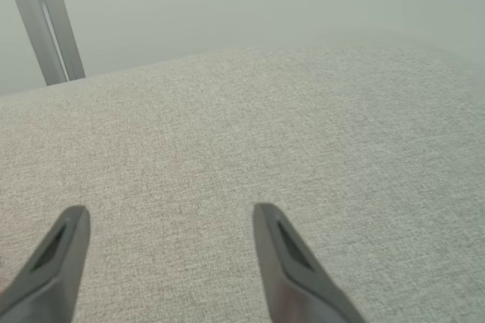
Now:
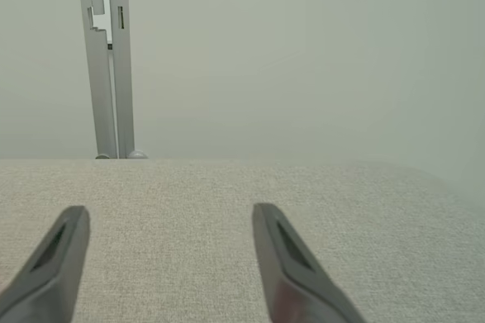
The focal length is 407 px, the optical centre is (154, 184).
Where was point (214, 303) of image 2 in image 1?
[178, 181]
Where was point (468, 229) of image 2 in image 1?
[428, 65]
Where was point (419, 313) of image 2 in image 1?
[386, 145]
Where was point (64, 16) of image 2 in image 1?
out of view
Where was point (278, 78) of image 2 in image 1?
out of view
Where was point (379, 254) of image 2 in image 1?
[341, 103]
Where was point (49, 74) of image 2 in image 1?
out of view
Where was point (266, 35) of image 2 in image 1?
out of view
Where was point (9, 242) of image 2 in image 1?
out of view
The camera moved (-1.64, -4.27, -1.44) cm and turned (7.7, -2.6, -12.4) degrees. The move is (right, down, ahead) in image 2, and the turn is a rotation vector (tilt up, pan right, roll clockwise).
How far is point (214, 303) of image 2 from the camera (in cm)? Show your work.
Match in image 1: (178, 181)
Lens distortion: small
Without the rotation = (178, 181) rotated by (-7.7, 2.6, 12.4) degrees = (191, 243)
Disparity in y = 243 - 303 = -60 px
Pixels from centre = 243 - 184 = 59 px
Depth = (focal length * move down - pixels from centre * move ahead) / disparity = (407 * (-4.27) - 59 * (-1.44)) / (-60) = (-1737.89 - (-84.96)) / (-60) = -1652.93 / (-60) = 27.5 cm
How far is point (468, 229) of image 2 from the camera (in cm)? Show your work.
Match in image 1: (428, 65)
Lens distortion: too large to triangulate
Depth: about 35.8 cm
